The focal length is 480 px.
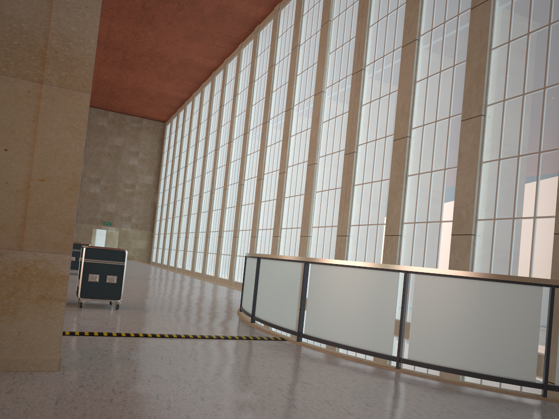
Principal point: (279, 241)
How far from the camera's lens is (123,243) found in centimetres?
5803

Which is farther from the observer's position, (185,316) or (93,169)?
(93,169)

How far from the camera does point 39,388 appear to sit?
523cm

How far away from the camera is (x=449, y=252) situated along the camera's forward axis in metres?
14.8

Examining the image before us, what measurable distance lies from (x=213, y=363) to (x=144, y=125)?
56.2 meters

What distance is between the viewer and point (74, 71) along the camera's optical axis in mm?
6085

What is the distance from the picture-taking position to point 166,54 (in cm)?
3900

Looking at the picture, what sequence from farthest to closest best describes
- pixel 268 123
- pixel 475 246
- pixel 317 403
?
pixel 268 123 > pixel 475 246 > pixel 317 403

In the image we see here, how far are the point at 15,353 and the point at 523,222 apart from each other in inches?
465

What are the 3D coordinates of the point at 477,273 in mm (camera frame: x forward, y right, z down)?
(7588, 3117, 510)

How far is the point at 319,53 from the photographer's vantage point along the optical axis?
23920 millimetres

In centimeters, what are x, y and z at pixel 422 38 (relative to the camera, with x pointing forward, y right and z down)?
(1708, 505, -717)

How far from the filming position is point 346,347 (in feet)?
29.2

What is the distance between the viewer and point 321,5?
2462cm

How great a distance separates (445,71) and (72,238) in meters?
13.8

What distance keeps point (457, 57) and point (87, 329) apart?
1352 cm

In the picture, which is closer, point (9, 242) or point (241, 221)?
point (9, 242)

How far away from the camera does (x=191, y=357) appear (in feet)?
24.7

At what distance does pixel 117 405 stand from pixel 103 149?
56.9 meters

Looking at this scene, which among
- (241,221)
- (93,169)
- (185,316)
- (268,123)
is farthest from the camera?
(93,169)

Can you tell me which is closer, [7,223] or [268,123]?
[7,223]

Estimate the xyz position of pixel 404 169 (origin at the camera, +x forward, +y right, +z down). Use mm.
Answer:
(16950, 4396, -2500)

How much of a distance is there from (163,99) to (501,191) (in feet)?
143
